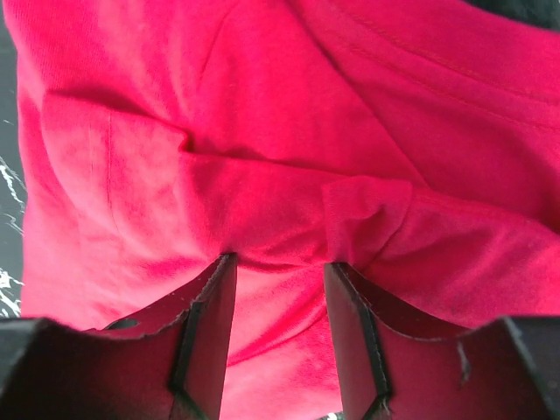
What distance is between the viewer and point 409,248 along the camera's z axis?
13.0cm

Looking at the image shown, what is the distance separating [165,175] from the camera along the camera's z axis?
0.14 metres

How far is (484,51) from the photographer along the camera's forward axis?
0.334 ft

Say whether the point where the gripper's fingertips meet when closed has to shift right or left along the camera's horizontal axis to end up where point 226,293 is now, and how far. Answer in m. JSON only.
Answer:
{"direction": "left", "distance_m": 0.019}

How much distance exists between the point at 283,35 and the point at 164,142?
6.0cm

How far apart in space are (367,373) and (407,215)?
0.203 feet

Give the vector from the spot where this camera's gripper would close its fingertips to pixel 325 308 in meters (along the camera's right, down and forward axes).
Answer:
(0.020, 0.022, 0.002)

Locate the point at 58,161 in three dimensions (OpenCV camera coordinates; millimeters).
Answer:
(-96, -22, 145)

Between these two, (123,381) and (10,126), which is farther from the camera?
(10,126)

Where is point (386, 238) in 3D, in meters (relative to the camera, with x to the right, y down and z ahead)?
(0.038, 0.009, 0.127)

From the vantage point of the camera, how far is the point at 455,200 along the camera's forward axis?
0.391 ft

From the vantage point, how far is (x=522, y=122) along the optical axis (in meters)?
0.11

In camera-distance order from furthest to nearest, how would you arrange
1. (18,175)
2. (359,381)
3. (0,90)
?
(18,175) > (0,90) > (359,381)

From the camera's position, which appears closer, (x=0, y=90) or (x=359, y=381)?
(x=359, y=381)

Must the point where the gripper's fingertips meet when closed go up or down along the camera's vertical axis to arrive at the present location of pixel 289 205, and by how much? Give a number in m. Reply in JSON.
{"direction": "up", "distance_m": 0.023}

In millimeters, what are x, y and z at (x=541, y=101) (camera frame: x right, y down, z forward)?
(78, -34, 103)

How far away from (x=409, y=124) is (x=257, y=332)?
11.1 centimetres

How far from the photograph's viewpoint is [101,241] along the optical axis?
16.6 centimetres

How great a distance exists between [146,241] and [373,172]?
0.335ft

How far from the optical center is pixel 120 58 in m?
0.12

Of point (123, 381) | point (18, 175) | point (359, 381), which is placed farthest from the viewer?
point (18, 175)

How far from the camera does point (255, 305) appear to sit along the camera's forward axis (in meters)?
0.15

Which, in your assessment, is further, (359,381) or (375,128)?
(375,128)

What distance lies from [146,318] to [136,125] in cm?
8.5

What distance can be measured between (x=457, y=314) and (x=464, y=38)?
0.10 meters

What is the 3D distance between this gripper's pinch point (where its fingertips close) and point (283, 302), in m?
0.02

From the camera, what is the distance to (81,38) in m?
0.12
